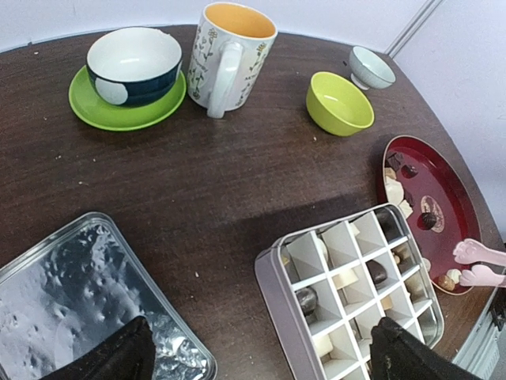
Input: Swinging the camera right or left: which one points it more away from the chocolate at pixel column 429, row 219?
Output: left
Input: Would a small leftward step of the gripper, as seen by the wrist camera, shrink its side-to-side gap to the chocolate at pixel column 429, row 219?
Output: no
